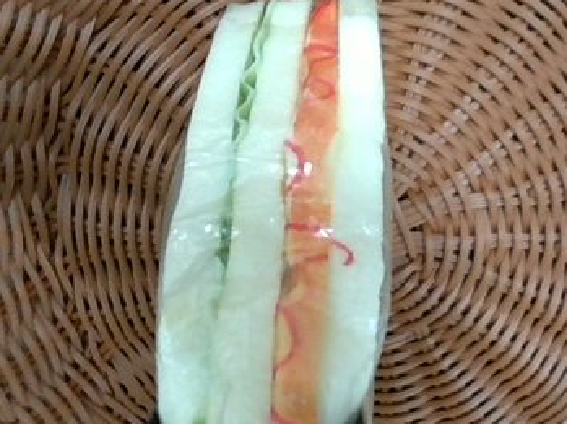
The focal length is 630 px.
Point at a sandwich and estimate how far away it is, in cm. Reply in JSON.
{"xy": [275, 254], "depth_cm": 13.6}
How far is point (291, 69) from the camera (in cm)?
16.7
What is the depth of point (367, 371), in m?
0.129
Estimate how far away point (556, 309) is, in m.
0.218
